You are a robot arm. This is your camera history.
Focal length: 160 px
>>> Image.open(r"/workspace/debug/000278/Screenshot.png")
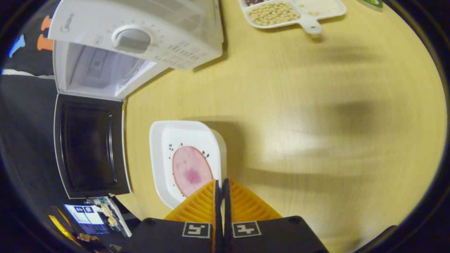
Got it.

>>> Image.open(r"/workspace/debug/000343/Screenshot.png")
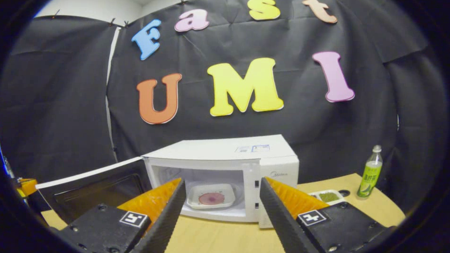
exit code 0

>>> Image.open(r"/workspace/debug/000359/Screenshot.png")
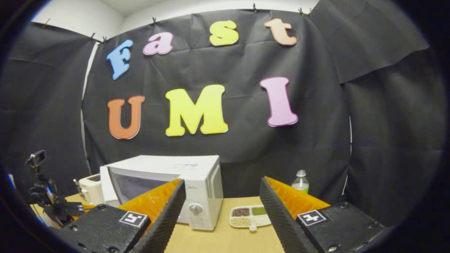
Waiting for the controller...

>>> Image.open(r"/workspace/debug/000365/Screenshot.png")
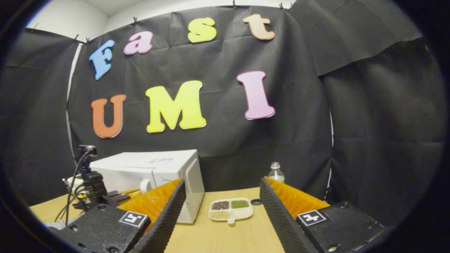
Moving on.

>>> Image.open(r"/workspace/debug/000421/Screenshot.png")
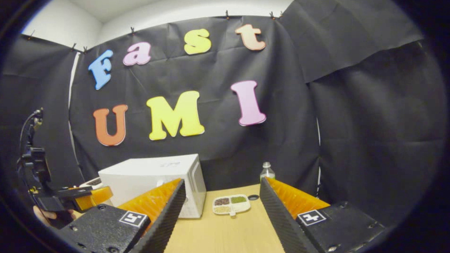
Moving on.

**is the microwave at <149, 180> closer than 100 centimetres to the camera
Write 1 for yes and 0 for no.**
1

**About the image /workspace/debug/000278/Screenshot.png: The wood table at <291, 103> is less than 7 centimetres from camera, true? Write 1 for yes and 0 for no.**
0

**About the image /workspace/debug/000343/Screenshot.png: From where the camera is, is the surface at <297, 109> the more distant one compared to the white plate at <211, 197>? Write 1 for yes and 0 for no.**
1

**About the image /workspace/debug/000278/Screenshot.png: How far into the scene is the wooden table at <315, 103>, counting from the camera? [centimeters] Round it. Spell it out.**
Fourteen centimetres

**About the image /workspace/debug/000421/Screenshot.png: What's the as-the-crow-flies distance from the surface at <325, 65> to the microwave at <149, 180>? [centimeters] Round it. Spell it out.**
One hundred six centimetres

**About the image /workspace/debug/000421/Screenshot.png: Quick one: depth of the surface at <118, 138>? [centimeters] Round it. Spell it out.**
Eighty-three centimetres

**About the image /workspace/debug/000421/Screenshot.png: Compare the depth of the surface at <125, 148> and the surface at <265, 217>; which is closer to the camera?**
The surface at <265, 217>

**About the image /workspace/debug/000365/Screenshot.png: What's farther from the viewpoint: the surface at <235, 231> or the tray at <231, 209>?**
The tray at <231, 209>

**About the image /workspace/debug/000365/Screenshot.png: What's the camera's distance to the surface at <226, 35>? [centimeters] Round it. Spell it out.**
Seventy-nine centimetres

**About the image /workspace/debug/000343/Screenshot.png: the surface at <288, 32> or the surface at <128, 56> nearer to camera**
The surface at <288, 32>

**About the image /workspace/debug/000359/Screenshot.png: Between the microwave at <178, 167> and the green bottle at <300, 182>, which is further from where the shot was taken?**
The microwave

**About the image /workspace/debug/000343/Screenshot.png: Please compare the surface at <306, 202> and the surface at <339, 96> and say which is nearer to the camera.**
The surface at <306, 202>

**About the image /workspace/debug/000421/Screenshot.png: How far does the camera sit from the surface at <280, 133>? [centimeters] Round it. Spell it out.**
Eighty-seven centimetres

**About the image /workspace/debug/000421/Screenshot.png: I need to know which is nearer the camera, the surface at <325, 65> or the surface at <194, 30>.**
The surface at <325, 65>

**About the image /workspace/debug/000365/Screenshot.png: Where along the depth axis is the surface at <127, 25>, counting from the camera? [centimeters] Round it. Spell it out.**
Seventy-one centimetres

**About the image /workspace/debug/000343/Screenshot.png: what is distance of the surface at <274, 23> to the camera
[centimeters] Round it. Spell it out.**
Sixty centimetres

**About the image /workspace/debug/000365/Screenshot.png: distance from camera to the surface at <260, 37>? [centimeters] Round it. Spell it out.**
Seventy-seven centimetres

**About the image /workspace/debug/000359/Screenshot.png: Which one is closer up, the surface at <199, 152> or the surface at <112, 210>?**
The surface at <112, 210>

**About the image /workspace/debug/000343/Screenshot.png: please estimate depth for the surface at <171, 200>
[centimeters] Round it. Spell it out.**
Ten centimetres

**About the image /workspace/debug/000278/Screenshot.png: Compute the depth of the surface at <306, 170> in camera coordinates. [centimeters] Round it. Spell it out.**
Fifteen centimetres

